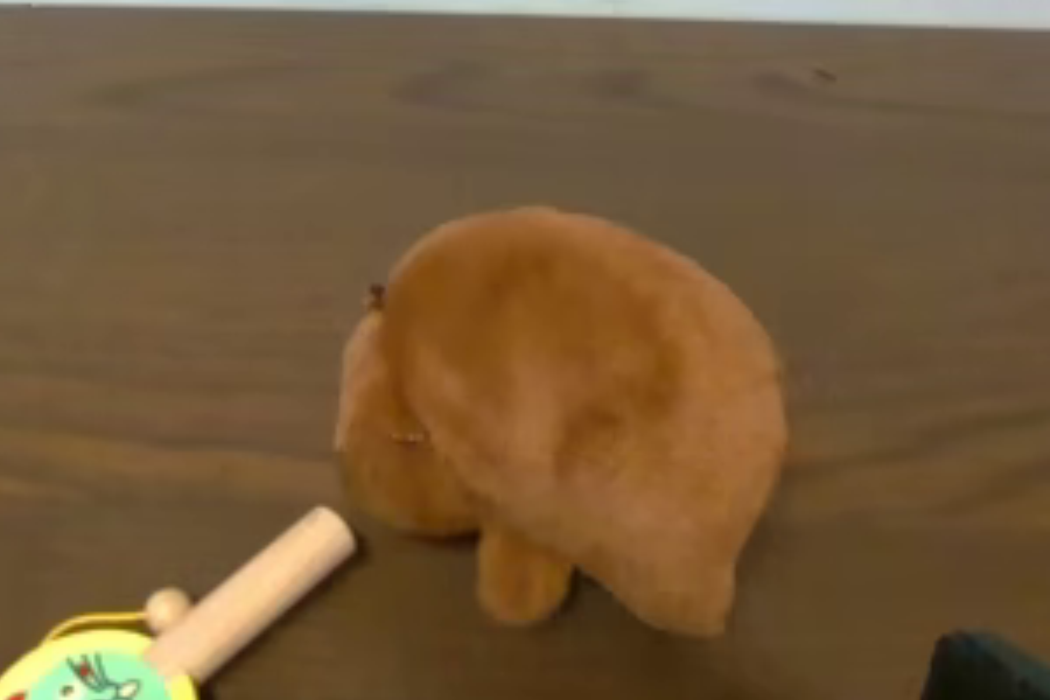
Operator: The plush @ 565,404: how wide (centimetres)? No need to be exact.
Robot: 11 cm
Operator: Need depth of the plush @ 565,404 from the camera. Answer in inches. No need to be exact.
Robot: 10 in
